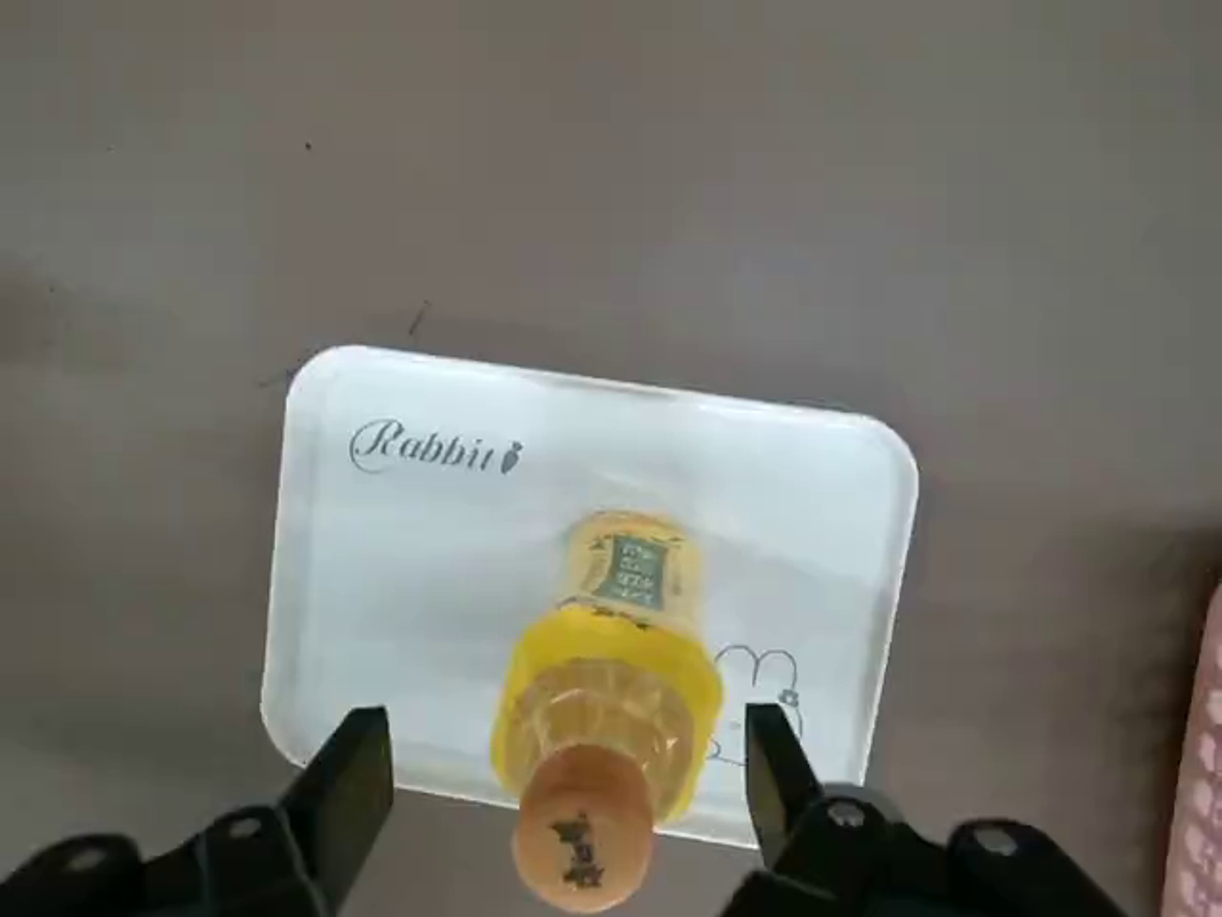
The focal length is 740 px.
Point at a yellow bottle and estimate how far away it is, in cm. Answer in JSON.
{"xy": [613, 686], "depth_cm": 18.8}
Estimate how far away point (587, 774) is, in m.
0.161
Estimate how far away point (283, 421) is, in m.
0.374
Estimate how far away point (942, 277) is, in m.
0.345
